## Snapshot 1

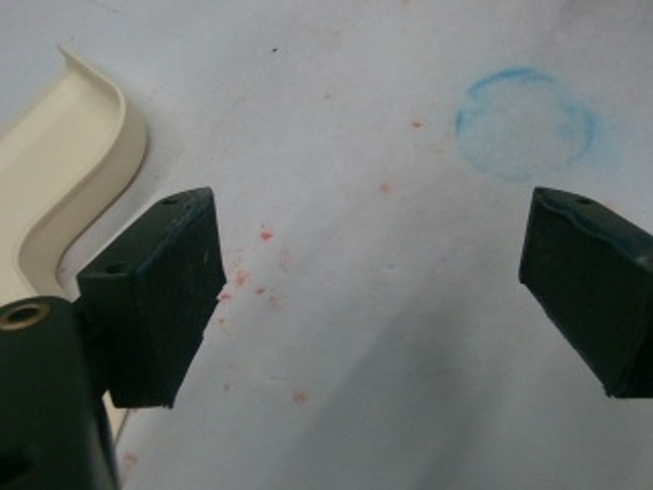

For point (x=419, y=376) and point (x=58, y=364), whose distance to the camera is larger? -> point (x=419, y=376)
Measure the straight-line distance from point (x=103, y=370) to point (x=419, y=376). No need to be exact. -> ~82 millimeters
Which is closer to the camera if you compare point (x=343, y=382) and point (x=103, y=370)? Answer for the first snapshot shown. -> point (x=103, y=370)
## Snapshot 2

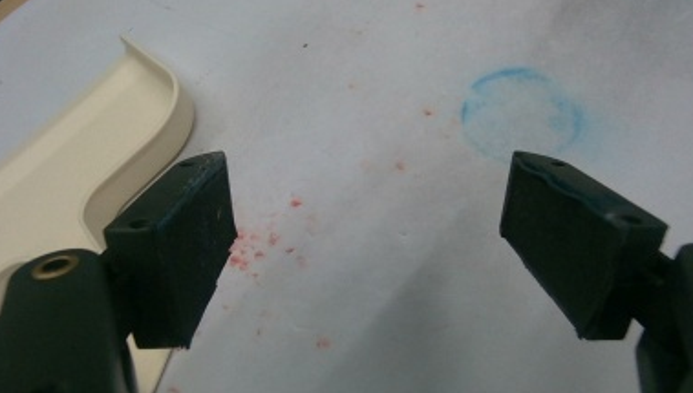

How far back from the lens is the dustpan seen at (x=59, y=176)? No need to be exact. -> ~211 millimeters
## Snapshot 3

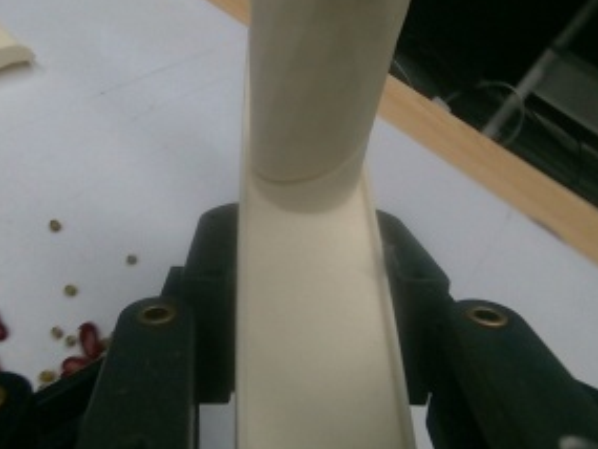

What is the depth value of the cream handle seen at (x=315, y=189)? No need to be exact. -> ~96 millimeters
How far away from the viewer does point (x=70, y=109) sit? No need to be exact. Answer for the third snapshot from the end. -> ~227 millimeters
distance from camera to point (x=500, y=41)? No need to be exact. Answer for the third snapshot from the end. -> ~169 millimeters
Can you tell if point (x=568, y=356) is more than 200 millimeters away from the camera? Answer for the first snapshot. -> no
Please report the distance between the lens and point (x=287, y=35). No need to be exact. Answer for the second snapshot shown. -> ~224 millimeters
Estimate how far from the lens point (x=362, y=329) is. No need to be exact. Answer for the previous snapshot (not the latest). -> ~136 millimeters
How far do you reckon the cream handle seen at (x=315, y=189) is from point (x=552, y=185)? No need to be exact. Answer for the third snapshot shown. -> ~353 millimeters
